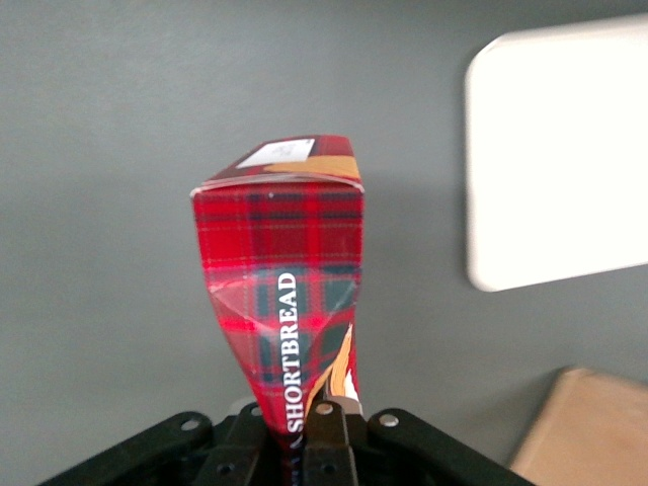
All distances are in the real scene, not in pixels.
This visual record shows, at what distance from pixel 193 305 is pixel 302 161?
1.156 ft

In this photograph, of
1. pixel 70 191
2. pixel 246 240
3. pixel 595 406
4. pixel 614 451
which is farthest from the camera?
pixel 595 406

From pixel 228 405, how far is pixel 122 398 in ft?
0.387

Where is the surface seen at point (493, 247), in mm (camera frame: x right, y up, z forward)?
(191, 1, 448)

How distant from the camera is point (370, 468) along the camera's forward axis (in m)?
0.106

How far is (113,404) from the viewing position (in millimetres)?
441

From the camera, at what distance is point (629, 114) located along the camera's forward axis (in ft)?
1.406

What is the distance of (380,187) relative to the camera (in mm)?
413

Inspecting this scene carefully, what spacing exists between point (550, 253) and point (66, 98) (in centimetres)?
52.9

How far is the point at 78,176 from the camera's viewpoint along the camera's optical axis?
370mm

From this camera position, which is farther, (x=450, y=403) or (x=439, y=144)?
(x=450, y=403)

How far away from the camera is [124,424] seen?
17.72 inches

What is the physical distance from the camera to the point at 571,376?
1.674 ft

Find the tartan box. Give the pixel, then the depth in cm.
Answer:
[282,305], 9.5 cm

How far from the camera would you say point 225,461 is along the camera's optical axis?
8.7 cm

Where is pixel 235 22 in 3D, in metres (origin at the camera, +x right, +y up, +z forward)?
(-0.083, 0.204, 0.354)

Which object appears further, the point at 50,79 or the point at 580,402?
the point at 580,402

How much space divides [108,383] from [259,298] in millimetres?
429
